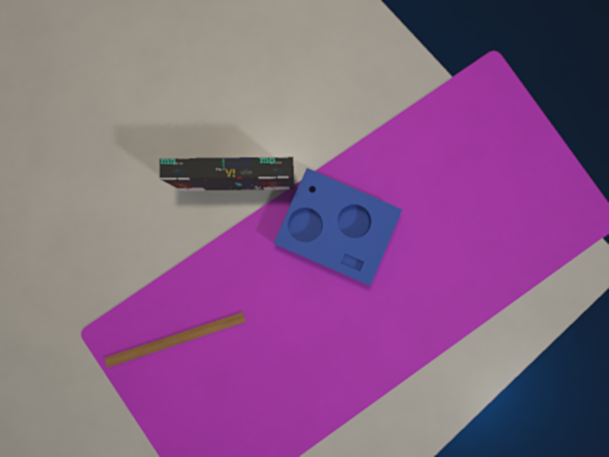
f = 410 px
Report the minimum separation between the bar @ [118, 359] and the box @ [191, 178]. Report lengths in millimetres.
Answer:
157
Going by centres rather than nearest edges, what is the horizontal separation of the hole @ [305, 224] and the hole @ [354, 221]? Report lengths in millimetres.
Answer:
61
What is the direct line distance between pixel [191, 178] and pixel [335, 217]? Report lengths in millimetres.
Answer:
176
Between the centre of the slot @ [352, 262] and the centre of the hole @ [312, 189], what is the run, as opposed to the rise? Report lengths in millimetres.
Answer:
103
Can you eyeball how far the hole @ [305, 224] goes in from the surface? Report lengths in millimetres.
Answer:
18
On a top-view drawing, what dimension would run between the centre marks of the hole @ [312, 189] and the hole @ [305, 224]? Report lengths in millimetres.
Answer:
45
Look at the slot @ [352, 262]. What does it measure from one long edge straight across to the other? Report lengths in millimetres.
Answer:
13
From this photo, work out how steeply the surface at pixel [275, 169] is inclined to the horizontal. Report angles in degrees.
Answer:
0
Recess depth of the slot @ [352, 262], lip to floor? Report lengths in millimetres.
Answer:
8
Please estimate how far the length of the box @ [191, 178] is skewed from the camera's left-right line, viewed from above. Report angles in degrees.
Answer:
1
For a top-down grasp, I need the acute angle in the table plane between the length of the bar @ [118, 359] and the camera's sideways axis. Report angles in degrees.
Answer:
18
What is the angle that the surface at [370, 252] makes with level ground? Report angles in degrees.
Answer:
0
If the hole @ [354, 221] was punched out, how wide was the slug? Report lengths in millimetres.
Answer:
42
